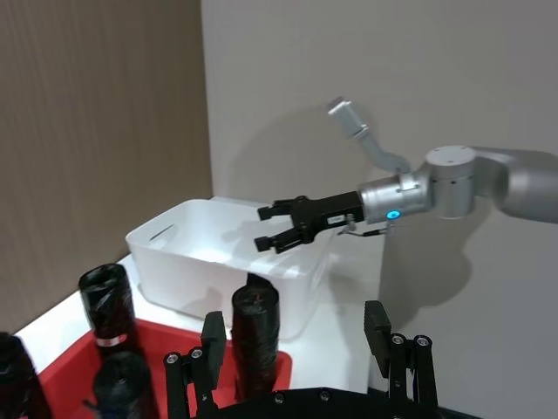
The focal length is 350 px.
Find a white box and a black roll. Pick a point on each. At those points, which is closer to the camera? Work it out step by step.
White box: pixel (185, 237), depth ≈ 67.0 cm
Black roll: pixel (256, 300), depth ≈ 31.3 cm
Compare the depths: 31.3 < 67.0
Closer: black roll
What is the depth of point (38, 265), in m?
0.518
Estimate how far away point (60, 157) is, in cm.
52.8
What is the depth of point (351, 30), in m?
0.741
